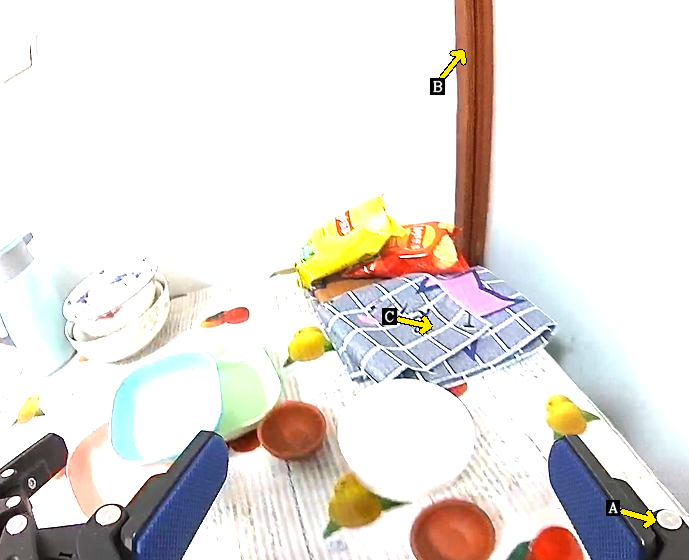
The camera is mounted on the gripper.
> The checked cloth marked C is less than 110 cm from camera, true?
Yes
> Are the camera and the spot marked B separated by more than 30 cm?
Yes
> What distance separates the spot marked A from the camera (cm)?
4.8 cm
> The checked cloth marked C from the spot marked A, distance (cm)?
43.7 cm
